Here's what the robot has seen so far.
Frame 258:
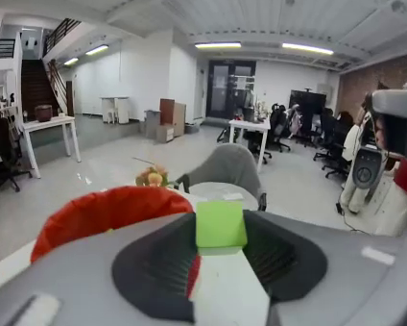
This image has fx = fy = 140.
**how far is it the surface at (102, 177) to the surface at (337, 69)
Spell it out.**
Six hundred fifty-four centimetres.

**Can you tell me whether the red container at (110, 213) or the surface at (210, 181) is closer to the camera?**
The red container at (110, 213).

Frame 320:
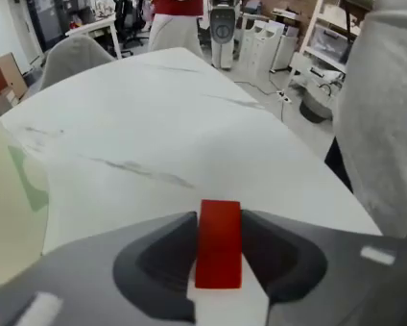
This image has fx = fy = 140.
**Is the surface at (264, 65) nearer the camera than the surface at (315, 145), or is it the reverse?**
The surface at (315, 145).

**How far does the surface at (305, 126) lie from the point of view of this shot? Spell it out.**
One hundred thirty-one centimetres.

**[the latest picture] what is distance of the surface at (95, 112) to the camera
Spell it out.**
Twenty-two centimetres.

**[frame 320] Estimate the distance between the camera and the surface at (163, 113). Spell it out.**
Twenty-two centimetres.

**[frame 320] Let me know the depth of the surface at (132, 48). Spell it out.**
Two hundred thirty-seven centimetres.

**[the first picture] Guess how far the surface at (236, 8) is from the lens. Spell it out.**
One hundred seventy-three centimetres.

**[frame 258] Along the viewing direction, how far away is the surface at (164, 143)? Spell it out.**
Three hundred thirty-one centimetres.

